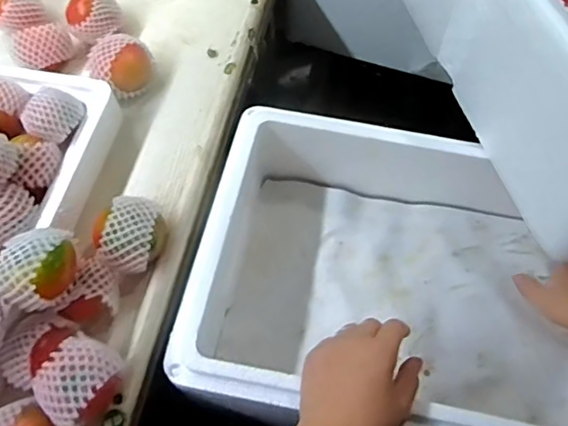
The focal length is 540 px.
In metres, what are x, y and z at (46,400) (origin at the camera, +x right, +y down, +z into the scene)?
(-0.178, 0.138, 0.448)

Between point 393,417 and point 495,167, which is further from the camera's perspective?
point 495,167

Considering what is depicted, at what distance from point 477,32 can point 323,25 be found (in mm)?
356

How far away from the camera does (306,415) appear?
1.457ft

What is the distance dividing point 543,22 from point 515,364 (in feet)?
1.18

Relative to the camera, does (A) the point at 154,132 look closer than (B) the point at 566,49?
No

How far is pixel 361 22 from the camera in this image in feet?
2.58

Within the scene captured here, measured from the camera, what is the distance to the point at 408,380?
475 mm

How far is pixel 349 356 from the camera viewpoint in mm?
457

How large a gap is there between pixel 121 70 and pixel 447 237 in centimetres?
42.8

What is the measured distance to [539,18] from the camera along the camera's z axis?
429mm

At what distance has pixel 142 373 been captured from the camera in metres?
0.50

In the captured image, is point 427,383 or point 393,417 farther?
point 427,383

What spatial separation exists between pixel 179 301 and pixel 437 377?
28.7 cm

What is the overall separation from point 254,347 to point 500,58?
15.93 inches

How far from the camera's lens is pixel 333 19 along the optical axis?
0.80m

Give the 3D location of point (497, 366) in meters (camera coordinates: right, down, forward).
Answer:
(0.228, 0.158, 0.604)

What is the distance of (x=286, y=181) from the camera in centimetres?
68.9

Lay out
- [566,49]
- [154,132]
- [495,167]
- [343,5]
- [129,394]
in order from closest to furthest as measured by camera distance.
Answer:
1. [566,49]
2. [129,394]
3. [495,167]
4. [154,132]
5. [343,5]

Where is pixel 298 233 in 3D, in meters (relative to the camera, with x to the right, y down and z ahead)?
(0.019, 0.021, 0.683)

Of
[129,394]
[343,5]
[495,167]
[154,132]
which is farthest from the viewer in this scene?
[343,5]

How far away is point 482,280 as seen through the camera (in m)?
0.63

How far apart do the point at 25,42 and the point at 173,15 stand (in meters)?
0.18
